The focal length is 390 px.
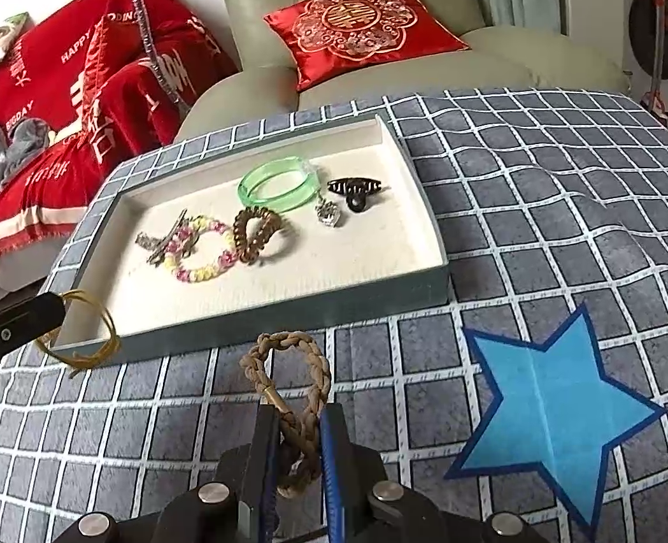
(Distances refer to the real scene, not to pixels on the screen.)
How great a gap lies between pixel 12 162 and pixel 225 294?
58.17 inches

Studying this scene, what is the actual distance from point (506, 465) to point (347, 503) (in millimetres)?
136

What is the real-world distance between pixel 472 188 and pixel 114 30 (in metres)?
1.089

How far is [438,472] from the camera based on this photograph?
6.66 inches

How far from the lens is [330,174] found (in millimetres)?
355

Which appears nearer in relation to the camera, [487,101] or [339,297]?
[339,297]

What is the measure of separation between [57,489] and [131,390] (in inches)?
3.84

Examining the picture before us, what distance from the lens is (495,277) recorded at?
0.792 ft

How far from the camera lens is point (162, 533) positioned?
0.053 m

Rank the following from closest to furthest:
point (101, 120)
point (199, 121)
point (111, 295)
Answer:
point (111, 295) → point (199, 121) → point (101, 120)

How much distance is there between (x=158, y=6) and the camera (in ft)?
3.751

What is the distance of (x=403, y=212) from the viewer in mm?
298

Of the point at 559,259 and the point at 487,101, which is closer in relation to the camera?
the point at 559,259

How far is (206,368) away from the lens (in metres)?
0.240

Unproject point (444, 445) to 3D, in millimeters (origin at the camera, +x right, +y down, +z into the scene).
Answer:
(58, 85, 178)

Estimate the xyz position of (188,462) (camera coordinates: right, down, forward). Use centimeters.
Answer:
(-8.3, 10.9, 19.6)

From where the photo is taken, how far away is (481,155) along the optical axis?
1.080 feet
